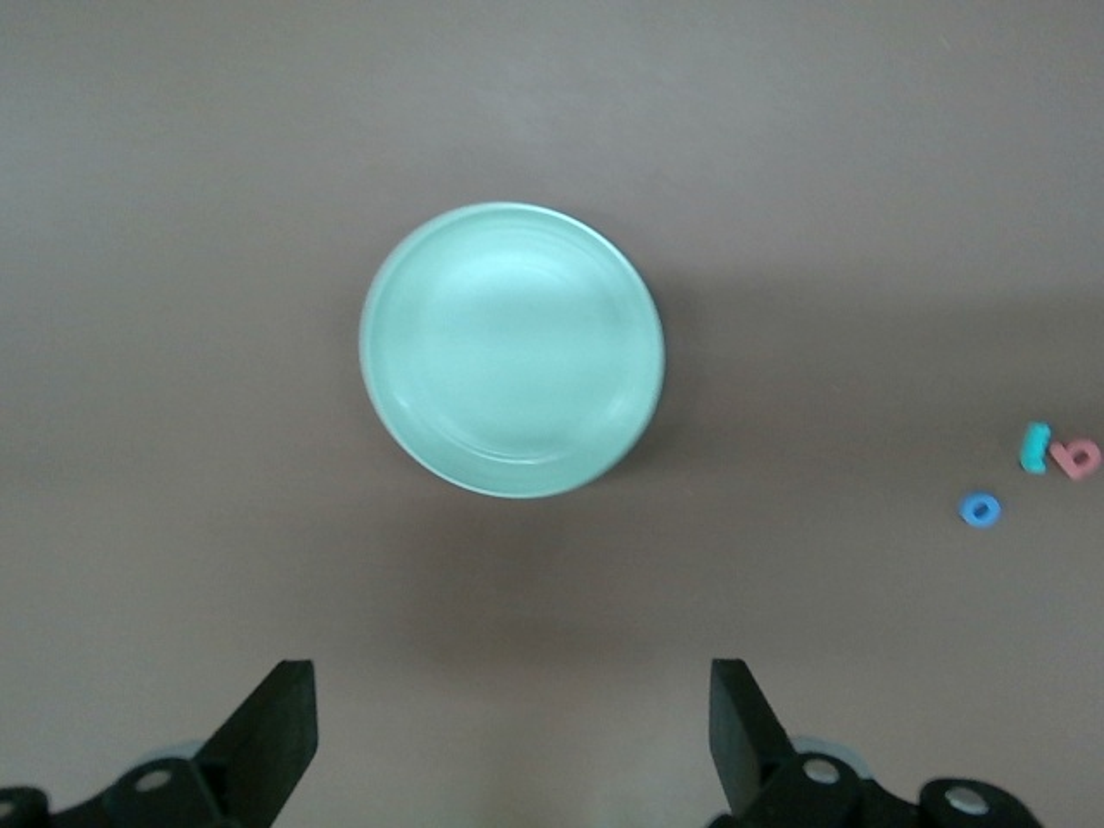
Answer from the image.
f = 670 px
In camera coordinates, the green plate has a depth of 455 mm.
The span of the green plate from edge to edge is 200 mm.
